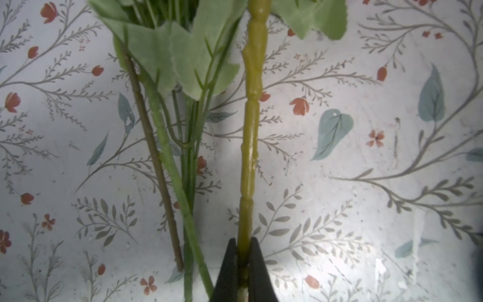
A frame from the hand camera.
fingertip plane to the stem at <133, 77>: 64 mm
side offset from the jaws to the stem at <133, 77>: 73 mm to the left
Image up/down needed from the tool axis for the stem at <133, 77>: up
